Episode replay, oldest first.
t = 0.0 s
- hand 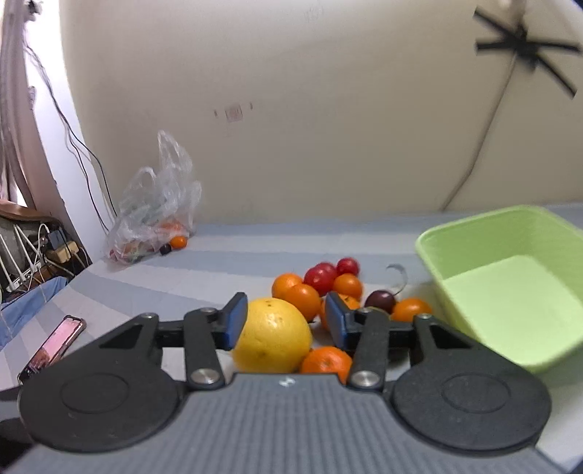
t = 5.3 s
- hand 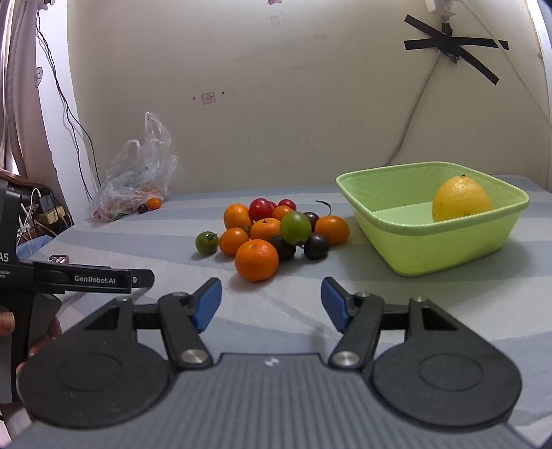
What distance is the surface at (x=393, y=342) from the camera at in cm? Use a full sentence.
The estimated depth of the surface at (x=393, y=342) from the camera is 12.4 cm.

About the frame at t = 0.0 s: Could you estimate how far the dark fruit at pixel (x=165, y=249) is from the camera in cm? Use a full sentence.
Relative to the camera, the dark fruit at pixel (x=165, y=249) sits at a depth of 48.6 cm.

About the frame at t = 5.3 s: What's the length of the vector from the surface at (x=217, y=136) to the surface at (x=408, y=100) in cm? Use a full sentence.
A string stretched from the surface at (x=217, y=136) to the surface at (x=408, y=100) would measure 39.3 cm.

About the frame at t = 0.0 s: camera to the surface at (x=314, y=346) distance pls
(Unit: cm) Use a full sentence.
Measured from the camera, the surface at (x=314, y=346) is 21.2 cm away.

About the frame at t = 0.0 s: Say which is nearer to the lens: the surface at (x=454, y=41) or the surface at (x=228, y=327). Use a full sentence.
Comparing the surface at (x=454, y=41) and the surface at (x=228, y=327), the smaller distance from the camera belongs to the surface at (x=228, y=327).

